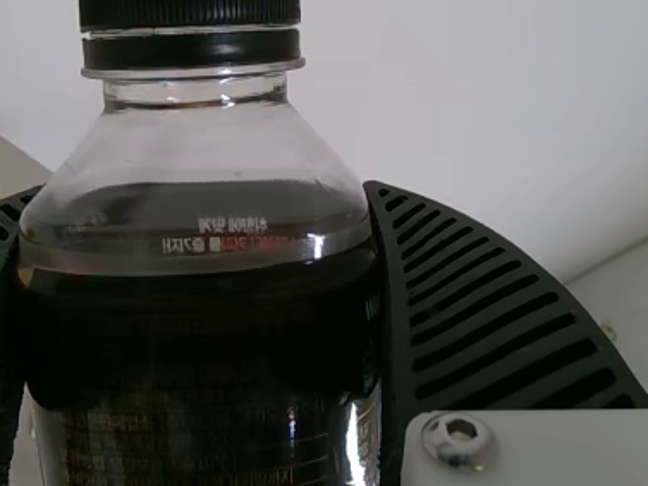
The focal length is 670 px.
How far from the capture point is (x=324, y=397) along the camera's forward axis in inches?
3.94

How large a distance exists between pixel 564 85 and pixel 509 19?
0.653ft

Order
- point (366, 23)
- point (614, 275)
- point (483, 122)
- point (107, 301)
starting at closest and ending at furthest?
point (107, 301), point (366, 23), point (483, 122), point (614, 275)

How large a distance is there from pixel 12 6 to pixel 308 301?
61.8 cm

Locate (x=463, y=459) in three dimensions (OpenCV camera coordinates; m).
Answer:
(0.014, 0.021, 0.070)

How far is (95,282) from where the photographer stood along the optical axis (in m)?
0.091

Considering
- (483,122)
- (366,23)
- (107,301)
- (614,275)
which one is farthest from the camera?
(614,275)

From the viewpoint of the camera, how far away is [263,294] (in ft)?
0.302

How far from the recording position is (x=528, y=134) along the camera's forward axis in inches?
40.22

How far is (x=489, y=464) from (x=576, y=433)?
0.034ft

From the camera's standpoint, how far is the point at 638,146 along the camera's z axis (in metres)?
1.135

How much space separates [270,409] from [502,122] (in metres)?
0.936

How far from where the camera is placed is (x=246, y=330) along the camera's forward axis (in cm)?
9.2

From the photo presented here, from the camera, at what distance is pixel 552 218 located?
4.470ft

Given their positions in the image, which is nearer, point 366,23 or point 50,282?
point 50,282

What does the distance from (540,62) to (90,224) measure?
2.781 ft

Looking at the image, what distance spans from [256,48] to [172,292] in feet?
0.127

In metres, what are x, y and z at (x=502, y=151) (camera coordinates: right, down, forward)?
(0.274, -0.142, 1.057)

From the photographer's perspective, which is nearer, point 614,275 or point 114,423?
point 114,423

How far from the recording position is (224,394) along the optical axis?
0.094m

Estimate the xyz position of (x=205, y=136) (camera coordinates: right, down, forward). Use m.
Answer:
(-0.018, -0.016, 0.099)

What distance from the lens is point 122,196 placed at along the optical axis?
0.095 meters

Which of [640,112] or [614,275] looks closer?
[640,112]
